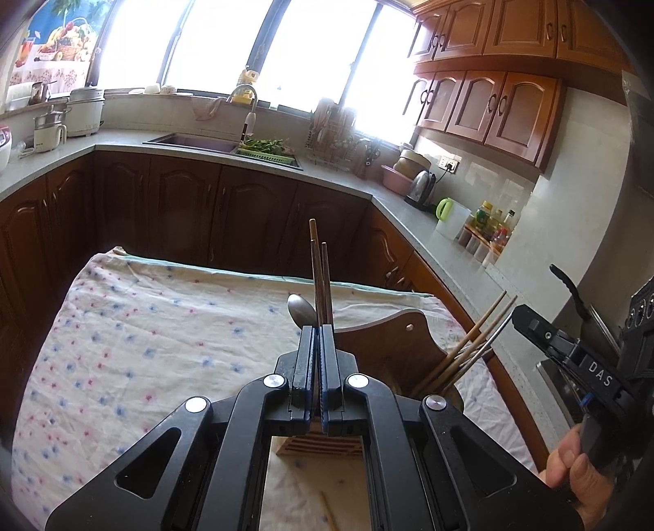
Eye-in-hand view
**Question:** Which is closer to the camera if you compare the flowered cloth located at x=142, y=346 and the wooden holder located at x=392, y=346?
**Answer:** The wooden holder is nearer.

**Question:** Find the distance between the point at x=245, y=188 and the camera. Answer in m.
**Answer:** Roughly 1.065 metres.

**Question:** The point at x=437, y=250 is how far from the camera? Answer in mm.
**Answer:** The camera is 790 millimetres from the point at x=437, y=250.

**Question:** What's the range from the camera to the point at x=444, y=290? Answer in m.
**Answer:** Roughly 0.653 metres from the viewpoint.

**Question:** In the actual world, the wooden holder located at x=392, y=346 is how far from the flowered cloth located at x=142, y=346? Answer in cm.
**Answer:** Straight line: 29.6 centimetres.

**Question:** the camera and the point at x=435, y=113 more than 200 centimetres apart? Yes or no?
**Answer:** No.

